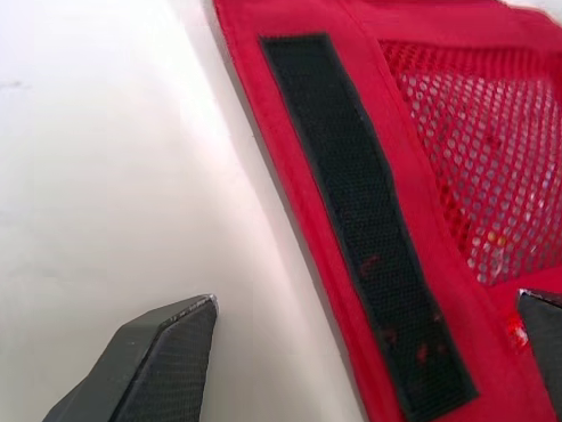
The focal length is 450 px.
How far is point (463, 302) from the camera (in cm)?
11.7
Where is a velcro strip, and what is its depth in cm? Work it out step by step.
Location: (359, 218)
Edges: (295, 37), (444, 414)
Size in pixels = √((444 − 295)² + (414 − 37)²) = 405 px
Real size ≈ 11.0 cm
Distance = focal length × real size ÷ size in pixels = 450 × 11.0 ÷ 405 = 12.2 cm
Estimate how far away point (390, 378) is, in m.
0.104
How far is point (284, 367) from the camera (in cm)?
10.1
